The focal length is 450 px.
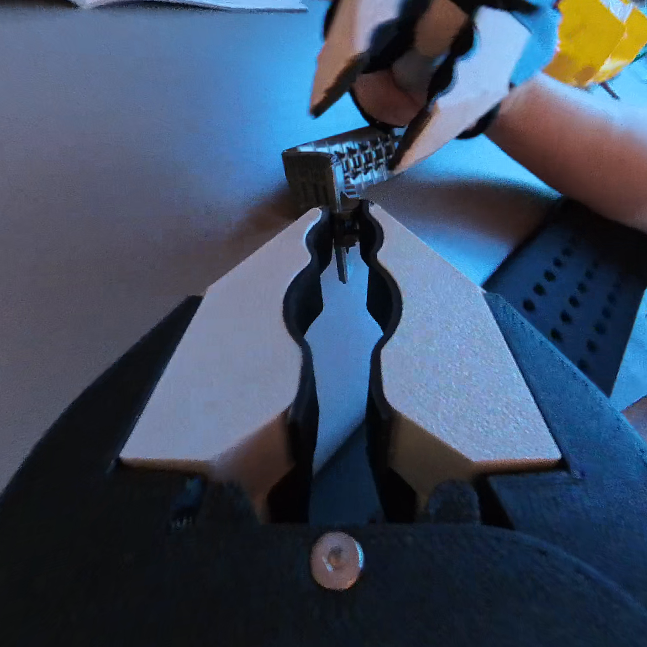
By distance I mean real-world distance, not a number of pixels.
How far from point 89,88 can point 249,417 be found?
223 mm

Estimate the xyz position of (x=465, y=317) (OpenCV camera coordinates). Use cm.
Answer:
(2.9, -0.2, 8.9)

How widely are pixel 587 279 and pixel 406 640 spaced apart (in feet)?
1.083

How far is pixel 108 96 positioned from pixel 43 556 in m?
0.228

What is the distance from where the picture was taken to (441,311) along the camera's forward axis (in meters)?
0.090

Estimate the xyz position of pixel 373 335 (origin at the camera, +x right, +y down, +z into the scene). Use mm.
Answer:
(26, 3, 234)

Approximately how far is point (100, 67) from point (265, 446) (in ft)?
0.798

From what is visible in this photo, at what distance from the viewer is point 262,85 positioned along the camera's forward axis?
0.904 ft

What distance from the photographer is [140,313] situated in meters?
0.186

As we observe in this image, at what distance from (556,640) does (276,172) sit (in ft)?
0.788

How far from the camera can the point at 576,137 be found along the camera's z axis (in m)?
0.311

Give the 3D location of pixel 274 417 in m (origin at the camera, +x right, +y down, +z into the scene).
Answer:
(-0.007, 0.014, 0.074)

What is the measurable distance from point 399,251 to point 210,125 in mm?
185

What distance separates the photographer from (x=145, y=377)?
82 mm

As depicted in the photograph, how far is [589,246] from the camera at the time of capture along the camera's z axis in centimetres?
33.9

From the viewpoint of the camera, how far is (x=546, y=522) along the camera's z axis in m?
0.061

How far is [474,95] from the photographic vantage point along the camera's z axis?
15.3 centimetres

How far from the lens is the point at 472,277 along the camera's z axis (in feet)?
0.954
